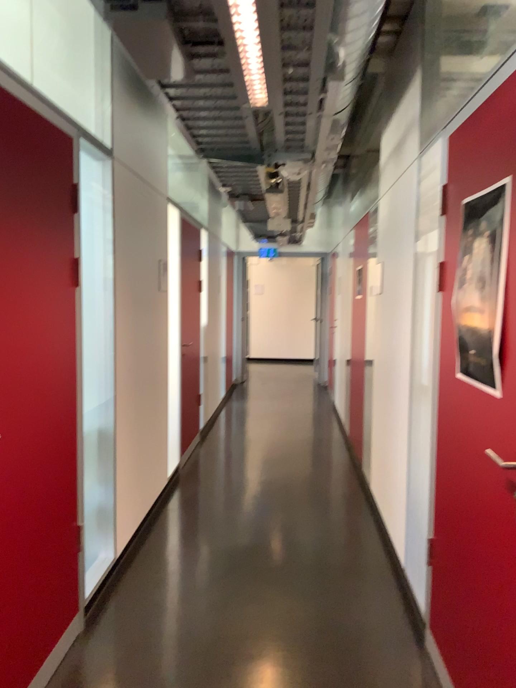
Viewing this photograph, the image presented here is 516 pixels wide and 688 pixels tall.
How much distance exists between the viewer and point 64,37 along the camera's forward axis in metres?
2.80

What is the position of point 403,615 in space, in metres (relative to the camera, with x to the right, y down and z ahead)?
(0.66, 1.26, 2.63)

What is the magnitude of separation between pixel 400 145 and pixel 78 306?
1.99 meters

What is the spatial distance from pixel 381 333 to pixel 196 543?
1711 millimetres

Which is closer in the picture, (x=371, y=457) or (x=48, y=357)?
(x=48, y=357)

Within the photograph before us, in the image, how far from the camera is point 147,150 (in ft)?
11.6

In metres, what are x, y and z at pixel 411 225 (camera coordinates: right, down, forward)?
(0.76, -0.58, 2.87)

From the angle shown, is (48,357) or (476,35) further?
(476,35)

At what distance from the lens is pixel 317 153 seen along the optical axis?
10.8 ft

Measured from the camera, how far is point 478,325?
1766mm

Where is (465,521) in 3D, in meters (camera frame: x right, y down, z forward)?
(0.69, 0.60, 1.92)

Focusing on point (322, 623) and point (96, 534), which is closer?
point (322, 623)

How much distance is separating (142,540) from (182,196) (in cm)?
278

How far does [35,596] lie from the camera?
2.05 m

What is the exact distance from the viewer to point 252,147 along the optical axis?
3270 mm

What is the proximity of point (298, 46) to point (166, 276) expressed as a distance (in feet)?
7.70

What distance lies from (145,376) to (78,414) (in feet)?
3.93

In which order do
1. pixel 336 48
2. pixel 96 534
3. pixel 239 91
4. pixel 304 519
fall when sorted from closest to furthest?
pixel 336 48, pixel 239 91, pixel 96 534, pixel 304 519

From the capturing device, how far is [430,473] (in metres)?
2.38

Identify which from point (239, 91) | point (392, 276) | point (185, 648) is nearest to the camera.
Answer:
point (239, 91)

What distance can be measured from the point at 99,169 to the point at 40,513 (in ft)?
5.11

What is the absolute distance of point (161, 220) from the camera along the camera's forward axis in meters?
3.93

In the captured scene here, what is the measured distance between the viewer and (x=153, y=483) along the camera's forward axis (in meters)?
3.91
